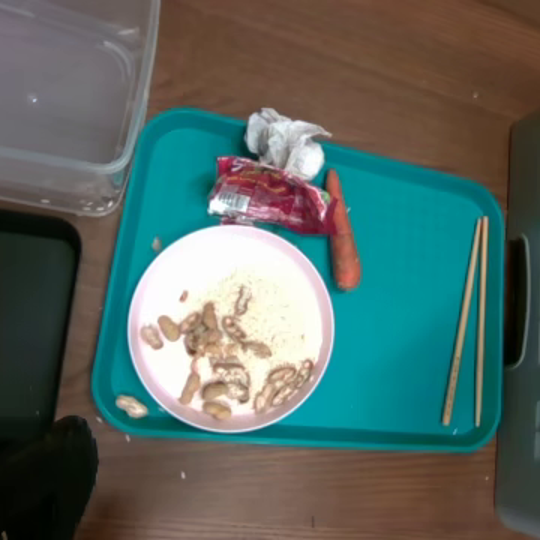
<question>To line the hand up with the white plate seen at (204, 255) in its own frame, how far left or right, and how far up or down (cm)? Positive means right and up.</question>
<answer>[-11.5, -11.3]</answer>
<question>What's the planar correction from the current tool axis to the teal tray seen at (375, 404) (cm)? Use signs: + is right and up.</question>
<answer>[4.7, -26.9]</answer>
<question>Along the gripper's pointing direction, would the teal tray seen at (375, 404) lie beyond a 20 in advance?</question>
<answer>Nope</answer>
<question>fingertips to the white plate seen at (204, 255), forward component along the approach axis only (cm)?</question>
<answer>33.9</answer>
